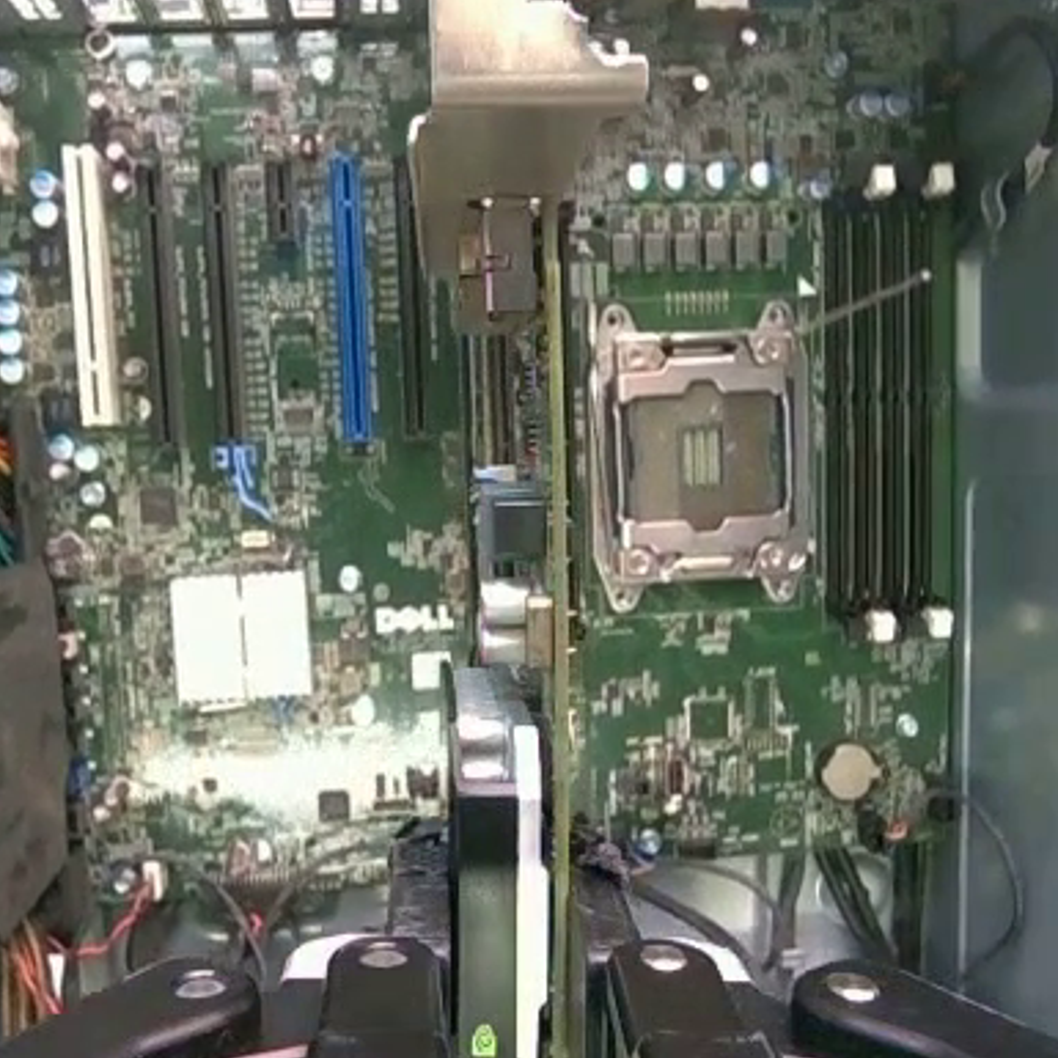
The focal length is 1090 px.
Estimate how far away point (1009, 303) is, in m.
0.346
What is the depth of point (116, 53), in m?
0.342
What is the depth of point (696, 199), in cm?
36.0
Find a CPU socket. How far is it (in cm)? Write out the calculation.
Pixel: (693, 413)
Endpoints: (696, 332), (700, 582)
Apparent size = sqrt((700 - 696)^2 + (582 - 332)^2) = 250 px
True size ≈ 8.4 cm
Distance from the camera = focal length * true size / apparent size = 1090 * 8.4 / 250 = 36.6 cm
